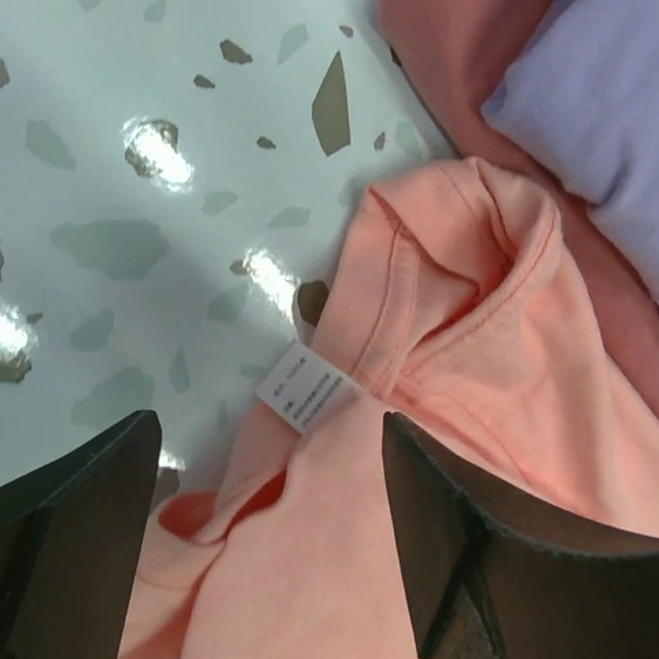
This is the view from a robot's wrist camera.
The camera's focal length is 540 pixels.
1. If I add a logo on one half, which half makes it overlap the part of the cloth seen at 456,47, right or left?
Right
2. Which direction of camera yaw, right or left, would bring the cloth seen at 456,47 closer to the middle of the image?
Right
